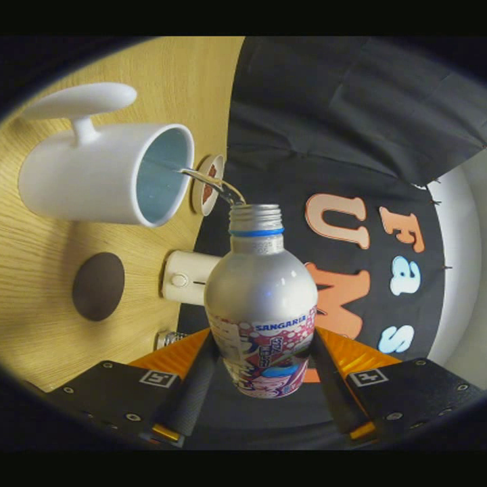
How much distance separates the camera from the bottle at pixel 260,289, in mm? 102 millimeters.
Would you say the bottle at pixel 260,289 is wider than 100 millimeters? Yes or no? No.
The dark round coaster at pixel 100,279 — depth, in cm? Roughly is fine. 21 centimeters or so.
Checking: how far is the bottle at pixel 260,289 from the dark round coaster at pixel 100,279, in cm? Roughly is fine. Approximately 22 centimeters.
